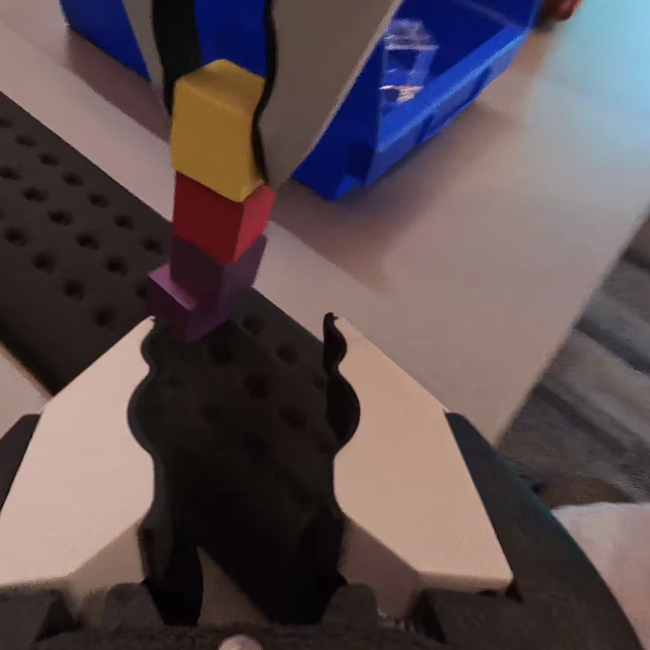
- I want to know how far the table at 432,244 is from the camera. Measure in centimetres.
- 29.1 cm
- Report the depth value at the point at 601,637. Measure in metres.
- 0.060 m
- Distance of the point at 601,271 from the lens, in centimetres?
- 31.3 cm
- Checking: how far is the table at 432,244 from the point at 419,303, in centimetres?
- 4.9 cm
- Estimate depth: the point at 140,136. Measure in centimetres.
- 28.2 cm
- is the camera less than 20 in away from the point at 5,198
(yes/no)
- Yes
